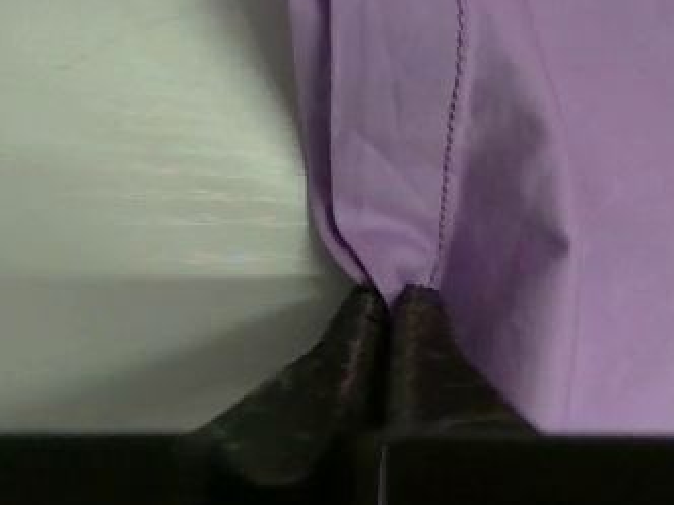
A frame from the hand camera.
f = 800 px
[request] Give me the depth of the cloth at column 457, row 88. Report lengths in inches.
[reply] Around 5.5 inches.
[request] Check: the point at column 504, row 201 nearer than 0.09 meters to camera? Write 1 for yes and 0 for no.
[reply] 0
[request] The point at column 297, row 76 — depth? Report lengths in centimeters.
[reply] Around 13.1 centimeters.
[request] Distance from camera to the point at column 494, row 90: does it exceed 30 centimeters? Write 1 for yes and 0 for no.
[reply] 0
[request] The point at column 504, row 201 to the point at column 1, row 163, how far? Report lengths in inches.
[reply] Around 3.4 inches.
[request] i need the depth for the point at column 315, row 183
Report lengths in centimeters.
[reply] Around 13.8 centimeters.
